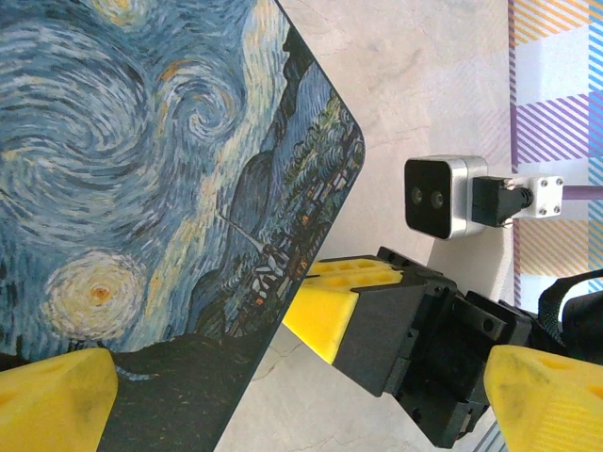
Along the camera's viewing axis, the point at <174, 152> is 10.6 cm out.
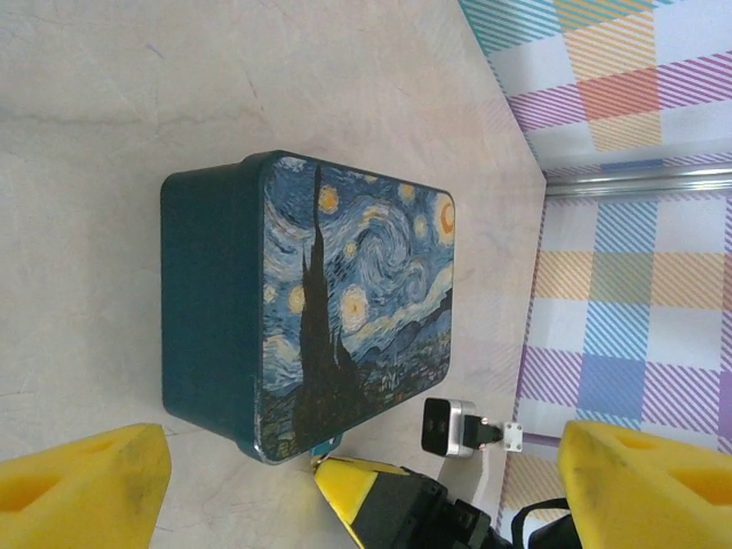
Along the camera's viewing axis, the point at <46, 102> is 17.6 cm out.
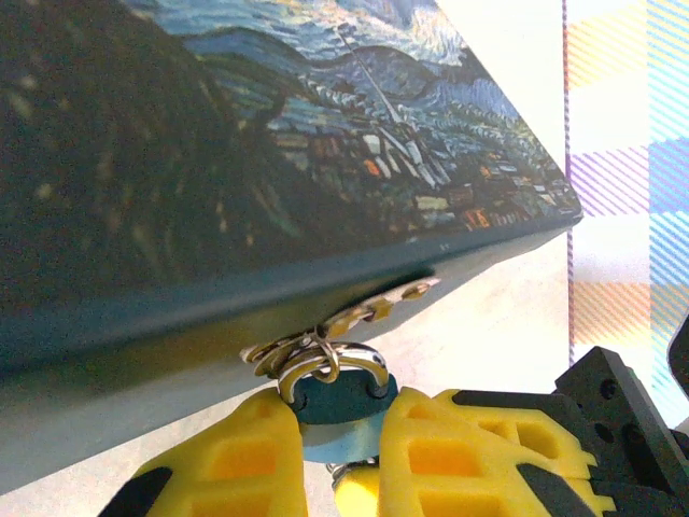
Along the camera's viewing axis, the point at <595, 450> is 11.7 cm out.
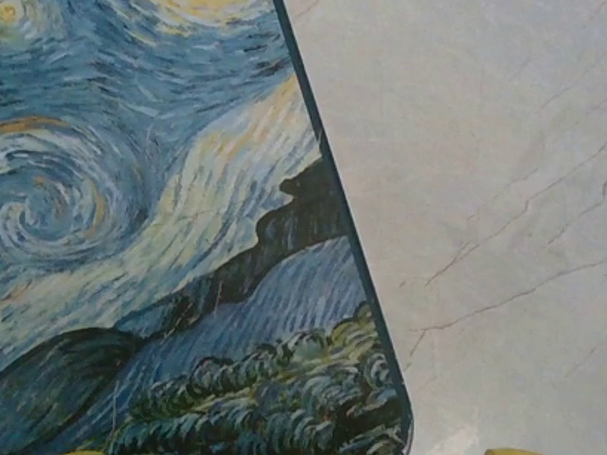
Along the camera's viewing axis, the point at <374, 271> is 19.3 cm out.
